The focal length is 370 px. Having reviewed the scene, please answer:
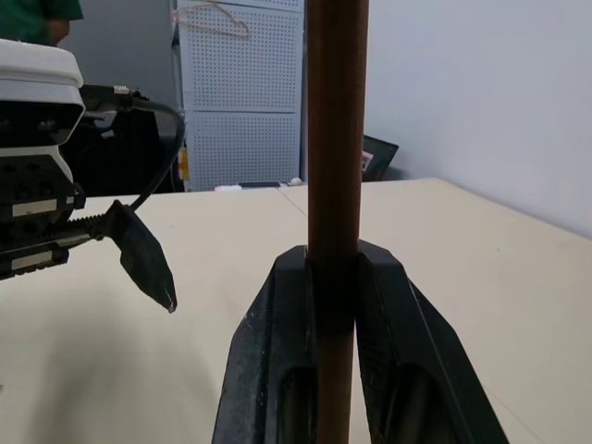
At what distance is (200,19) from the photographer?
3.942ft

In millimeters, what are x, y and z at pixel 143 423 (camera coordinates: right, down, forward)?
(-90, 123, 220)

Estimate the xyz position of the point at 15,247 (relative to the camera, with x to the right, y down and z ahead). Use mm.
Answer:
(-130, 12, 170)

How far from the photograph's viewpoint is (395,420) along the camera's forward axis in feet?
0.211

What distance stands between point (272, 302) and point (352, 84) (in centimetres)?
4.5

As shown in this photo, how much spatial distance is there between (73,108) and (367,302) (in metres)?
0.153

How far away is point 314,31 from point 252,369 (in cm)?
6.3

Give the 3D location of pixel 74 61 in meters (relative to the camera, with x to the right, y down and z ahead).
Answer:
(-0.096, -0.071, 0.160)

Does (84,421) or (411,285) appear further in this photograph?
(84,421)

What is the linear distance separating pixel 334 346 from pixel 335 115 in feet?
0.180

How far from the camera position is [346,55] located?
0.070 metres

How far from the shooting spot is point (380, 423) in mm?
66

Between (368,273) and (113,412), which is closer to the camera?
(368,273)

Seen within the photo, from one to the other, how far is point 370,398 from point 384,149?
866mm

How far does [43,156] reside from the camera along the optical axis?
0.159 m

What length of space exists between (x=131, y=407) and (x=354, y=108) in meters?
0.239

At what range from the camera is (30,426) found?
0.216 meters

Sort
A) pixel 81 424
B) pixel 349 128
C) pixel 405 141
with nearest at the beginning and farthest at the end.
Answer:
pixel 349 128, pixel 81 424, pixel 405 141

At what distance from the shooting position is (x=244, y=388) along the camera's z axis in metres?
0.058

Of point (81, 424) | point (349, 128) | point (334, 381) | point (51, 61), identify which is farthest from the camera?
point (81, 424)

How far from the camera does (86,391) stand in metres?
0.239

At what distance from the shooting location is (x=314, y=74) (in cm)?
7.1

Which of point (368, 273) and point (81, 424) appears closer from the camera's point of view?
point (368, 273)
